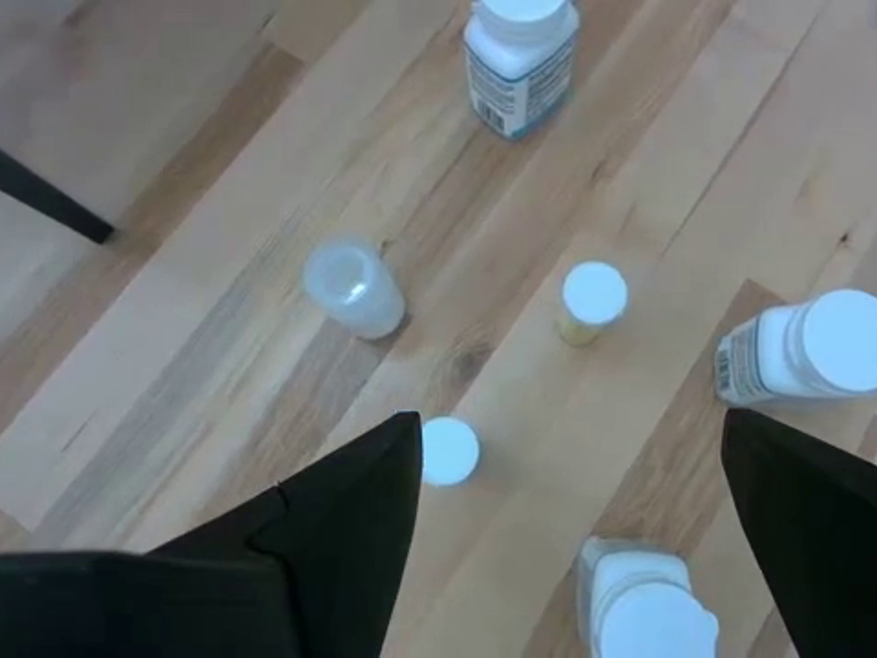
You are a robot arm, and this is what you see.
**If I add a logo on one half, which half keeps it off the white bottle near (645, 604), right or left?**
Left

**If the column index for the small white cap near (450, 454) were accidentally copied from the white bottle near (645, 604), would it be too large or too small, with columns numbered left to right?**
Too large

